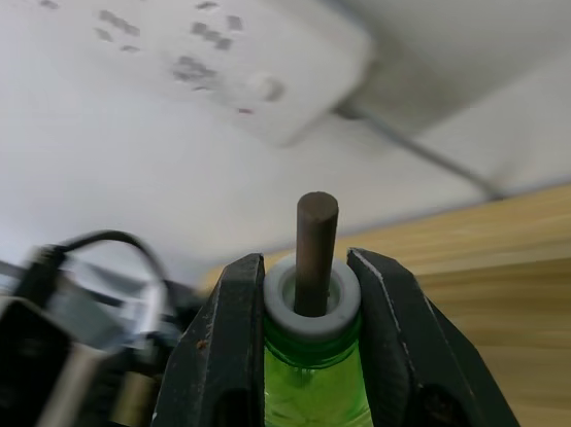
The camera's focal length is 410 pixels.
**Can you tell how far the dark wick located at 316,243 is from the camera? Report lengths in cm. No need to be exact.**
7

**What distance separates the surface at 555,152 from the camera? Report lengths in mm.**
274

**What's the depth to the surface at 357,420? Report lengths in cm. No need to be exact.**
9

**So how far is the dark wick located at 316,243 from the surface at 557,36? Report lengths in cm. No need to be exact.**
20

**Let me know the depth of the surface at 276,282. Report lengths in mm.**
87

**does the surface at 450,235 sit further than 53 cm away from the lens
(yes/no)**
no

